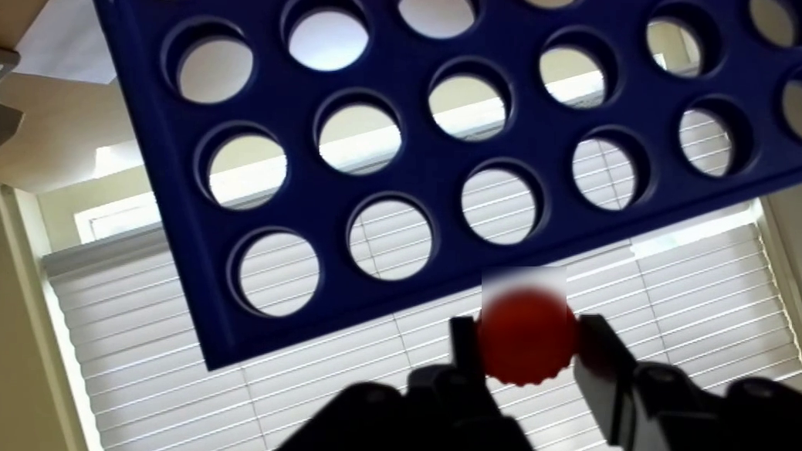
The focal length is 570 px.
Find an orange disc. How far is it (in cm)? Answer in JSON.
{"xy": [526, 323], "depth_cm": 15.4}
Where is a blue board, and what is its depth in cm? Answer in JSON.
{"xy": [155, 26], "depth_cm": 16.1}
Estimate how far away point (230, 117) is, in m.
0.161
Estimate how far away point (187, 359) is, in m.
0.672
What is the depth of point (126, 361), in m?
0.665
